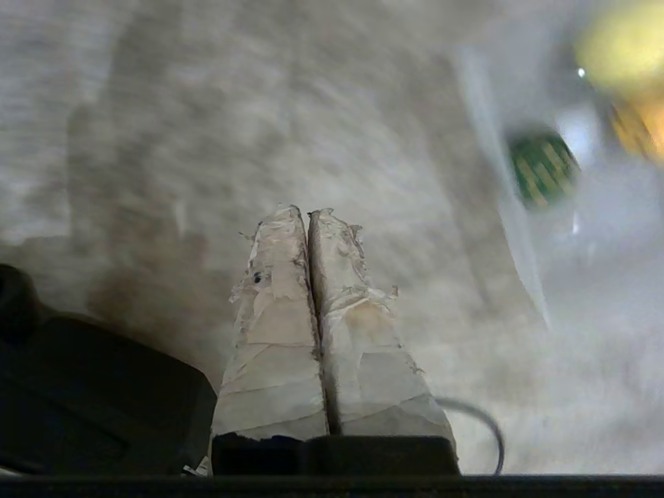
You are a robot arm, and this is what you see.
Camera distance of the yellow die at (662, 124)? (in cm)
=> 38.6 cm
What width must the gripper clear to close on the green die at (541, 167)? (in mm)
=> 55 mm
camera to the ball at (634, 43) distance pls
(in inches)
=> 14.1 in
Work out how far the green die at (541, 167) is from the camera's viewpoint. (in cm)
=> 40.9 cm
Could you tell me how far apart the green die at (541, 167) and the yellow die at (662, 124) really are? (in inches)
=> 4.0 in
